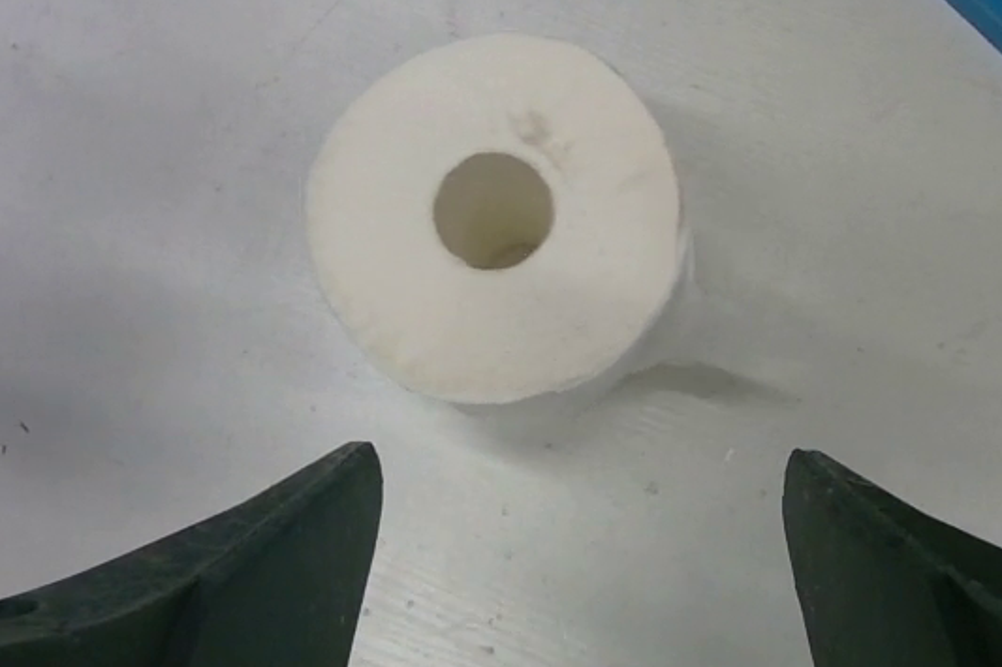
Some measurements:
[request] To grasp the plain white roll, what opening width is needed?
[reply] I'd put it at 4.2 inches.
